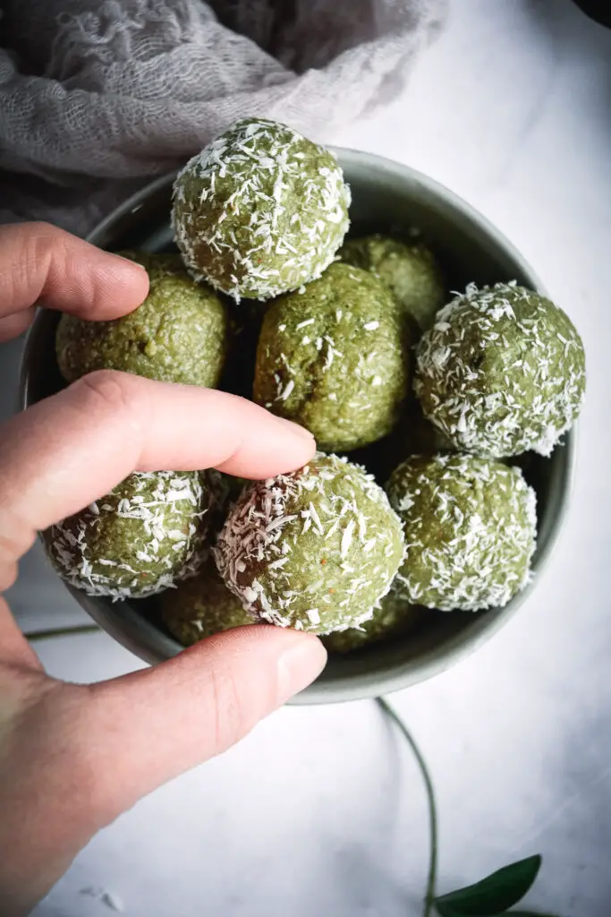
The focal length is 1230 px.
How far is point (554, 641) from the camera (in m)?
0.338
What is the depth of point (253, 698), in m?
0.249
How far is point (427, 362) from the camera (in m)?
0.276
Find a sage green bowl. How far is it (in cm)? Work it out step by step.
Position in the image: (461, 264)
Edge pixels: (337, 149), (378, 690)
Size in pixels = √((378 - 337)² + (690 - 149)²) = 543 px
Real size ≈ 12.8 cm
Distance from the camera = focal length × real size / size in pixels = 1230 × 12.8 / 543 = 29.0 cm
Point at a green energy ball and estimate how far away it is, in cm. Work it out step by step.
Position in the image: (311, 546)
Edge pixels: (224, 578), (395, 518)
Size in pixels = √((395 - 224)² + (578 - 518)²) = 181 px
Real size ≈ 3.8 cm
Distance from the camera = focal length × real size / size in pixels = 1230 × 3.8 / 181 = 25.8 cm
